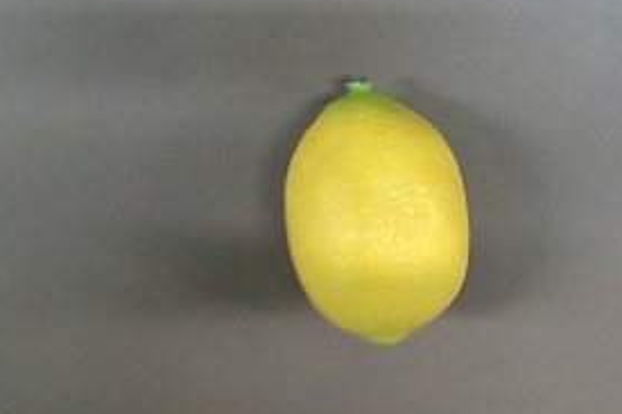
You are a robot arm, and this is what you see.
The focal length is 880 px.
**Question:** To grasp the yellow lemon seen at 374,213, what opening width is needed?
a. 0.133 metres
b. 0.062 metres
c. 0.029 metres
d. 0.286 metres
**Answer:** b

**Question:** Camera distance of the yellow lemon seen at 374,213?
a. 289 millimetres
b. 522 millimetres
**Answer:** a

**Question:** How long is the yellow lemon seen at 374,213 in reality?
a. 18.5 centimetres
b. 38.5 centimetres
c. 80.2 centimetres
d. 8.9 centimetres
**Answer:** d

